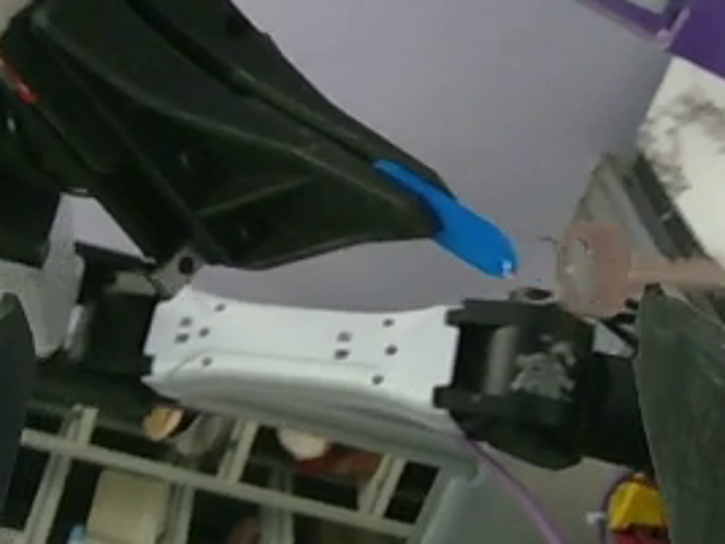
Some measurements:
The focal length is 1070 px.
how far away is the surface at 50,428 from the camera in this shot 2898 millimeters
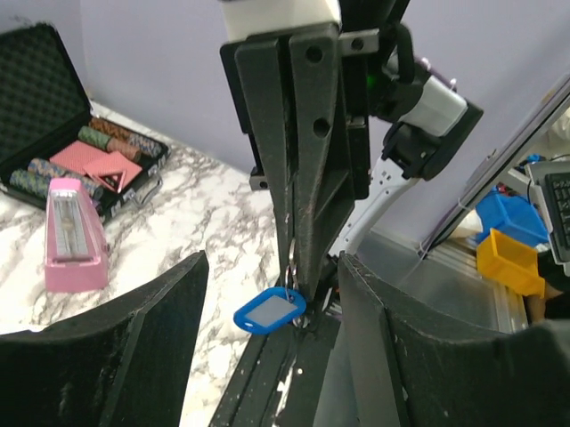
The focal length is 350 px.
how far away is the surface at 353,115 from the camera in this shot 198 millimeters
